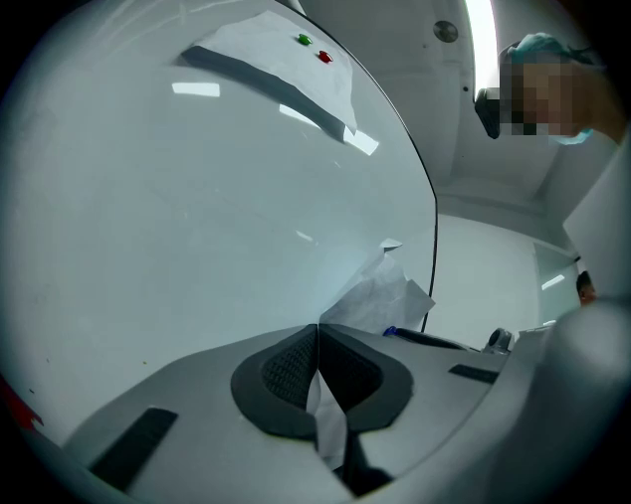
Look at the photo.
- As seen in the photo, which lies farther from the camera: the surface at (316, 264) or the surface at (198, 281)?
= surface at (316, 264)
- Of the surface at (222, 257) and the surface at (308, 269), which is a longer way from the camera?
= surface at (308, 269)
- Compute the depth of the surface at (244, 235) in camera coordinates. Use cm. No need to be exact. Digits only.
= 9
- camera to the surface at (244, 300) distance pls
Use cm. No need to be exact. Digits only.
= 9
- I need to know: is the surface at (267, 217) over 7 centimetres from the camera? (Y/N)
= Y.
